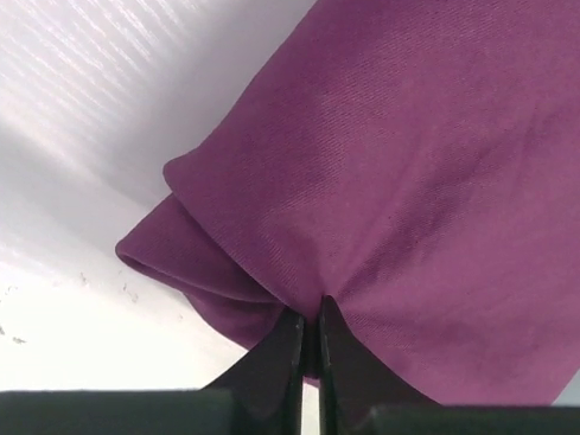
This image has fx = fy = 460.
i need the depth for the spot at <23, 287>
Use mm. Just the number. 168
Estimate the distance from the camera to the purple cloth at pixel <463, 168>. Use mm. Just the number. 169
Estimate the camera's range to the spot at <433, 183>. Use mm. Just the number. 166
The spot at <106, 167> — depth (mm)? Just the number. 159
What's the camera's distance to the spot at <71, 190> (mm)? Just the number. 159
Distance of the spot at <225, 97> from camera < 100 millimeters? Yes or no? No.
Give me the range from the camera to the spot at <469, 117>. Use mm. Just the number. 160
